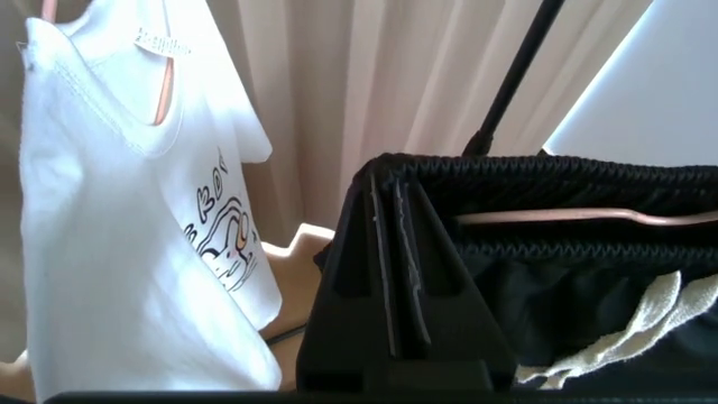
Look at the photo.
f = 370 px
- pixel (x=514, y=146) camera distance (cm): 117.5
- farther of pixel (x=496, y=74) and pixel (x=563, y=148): pixel (x=563, y=148)
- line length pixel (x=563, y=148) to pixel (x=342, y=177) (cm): 78.0
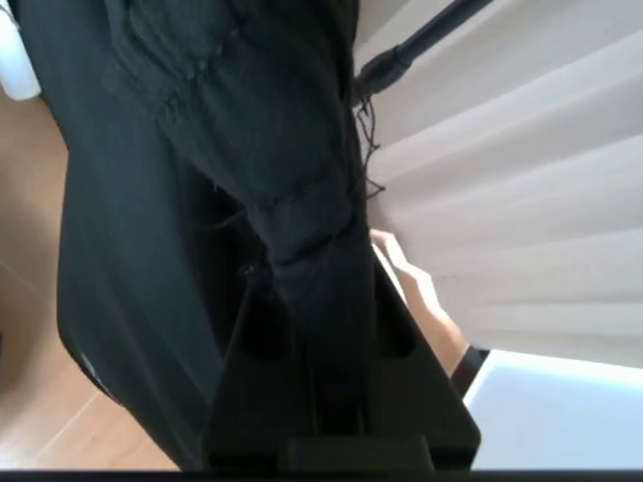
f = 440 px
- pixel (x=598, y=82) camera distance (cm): 65.1
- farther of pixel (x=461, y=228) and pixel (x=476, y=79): pixel (x=461, y=228)
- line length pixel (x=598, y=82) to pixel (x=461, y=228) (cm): 49.2
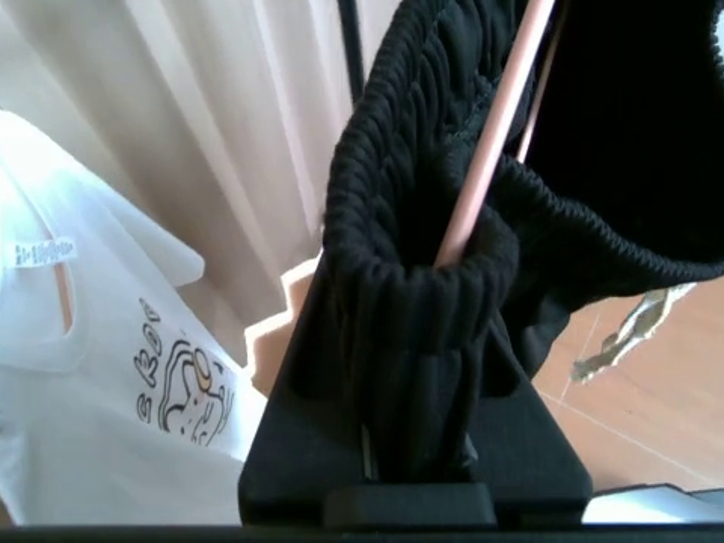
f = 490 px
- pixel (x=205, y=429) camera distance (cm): 56.9
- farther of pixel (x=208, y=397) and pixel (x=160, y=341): pixel (x=208, y=397)
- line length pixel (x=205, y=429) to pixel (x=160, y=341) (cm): 13.9
